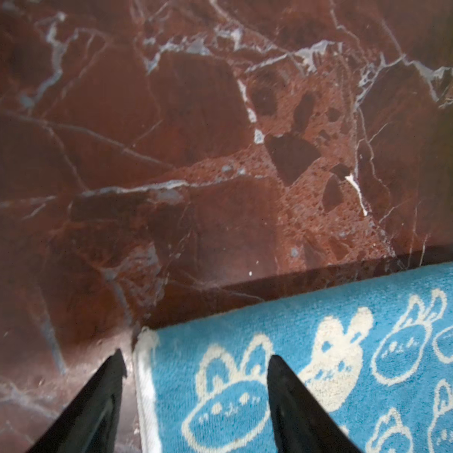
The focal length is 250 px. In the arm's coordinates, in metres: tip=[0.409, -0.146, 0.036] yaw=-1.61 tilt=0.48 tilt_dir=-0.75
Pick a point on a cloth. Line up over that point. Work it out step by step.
Cloth: pixel (343, 353)
Spot straight below the gripper: (185, 357)
Error right in the image ≈ 0.093 m
Error up in the image ≈ -0.020 m
Image right, in the arm's axes = (cos(yaw), sin(yaw)) = (cos(-1.61), sin(-1.61)) = (-0.039, -0.999)
Image up, in the arm's axes = (-sin(yaw), cos(yaw)) = (0.999, -0.039)
Move = error right × image right + error up × image up = 0.093 × (-0.039, -0.999) + (-0.020) × (0.999, -0.039) = (-0.024, -0.092) m
New position = tip + move = (0.409, -0.146) + (-0.024, -0.092) = (0.385, -0.238) m
Length of the move = √((-0.024)² + (-0.092)²) = 0.095 m
Lined up before the move (within 0.02 m)? 0.095 ≥ 0.02, so no
